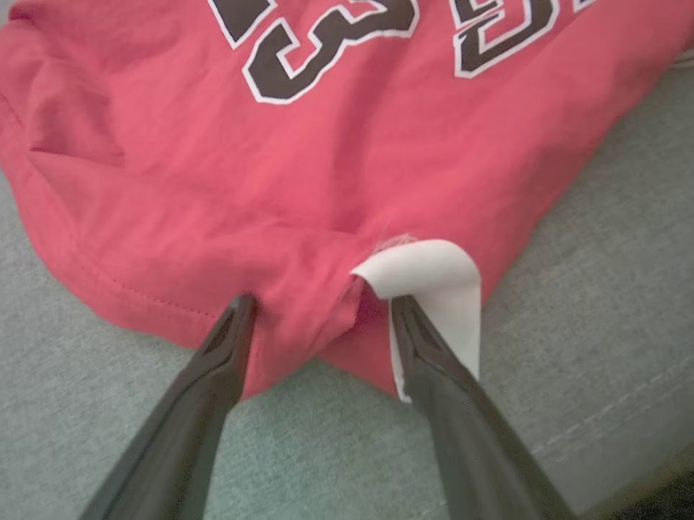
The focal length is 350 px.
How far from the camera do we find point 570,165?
0.116m

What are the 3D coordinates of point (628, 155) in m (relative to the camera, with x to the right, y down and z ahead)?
(0.098, -0.037, 0.129)

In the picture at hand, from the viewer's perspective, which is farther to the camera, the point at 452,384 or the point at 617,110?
the point at 617,110

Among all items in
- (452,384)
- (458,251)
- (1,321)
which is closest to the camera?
(452,384)

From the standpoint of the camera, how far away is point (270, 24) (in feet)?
0.544

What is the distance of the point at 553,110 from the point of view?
11.0 cm

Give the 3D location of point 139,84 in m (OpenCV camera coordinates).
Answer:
(-0.102, -0.087, 0.169)

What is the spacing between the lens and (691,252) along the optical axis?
117mm

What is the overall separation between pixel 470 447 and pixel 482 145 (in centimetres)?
9.5

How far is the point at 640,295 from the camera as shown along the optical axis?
11.4 centimetres

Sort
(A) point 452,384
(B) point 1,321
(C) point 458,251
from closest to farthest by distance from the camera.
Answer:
(A) point 452,384 → (C) point 458,251 → (B) point 1,321

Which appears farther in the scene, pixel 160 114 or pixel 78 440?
pixel 160 114

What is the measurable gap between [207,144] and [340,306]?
99 mm

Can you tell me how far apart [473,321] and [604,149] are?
8.3 cm

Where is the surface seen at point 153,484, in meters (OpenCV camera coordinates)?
(-0.031, 0.036, 0.053)

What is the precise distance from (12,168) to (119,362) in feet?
0.372

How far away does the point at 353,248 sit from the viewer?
10.8 centimetres

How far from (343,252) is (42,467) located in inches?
5.20

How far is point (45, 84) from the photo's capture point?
0.509ft

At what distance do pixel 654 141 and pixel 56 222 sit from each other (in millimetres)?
228

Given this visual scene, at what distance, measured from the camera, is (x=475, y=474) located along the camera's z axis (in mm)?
61

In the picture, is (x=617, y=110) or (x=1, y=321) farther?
(x=1, y=321)

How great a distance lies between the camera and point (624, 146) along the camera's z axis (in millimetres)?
130
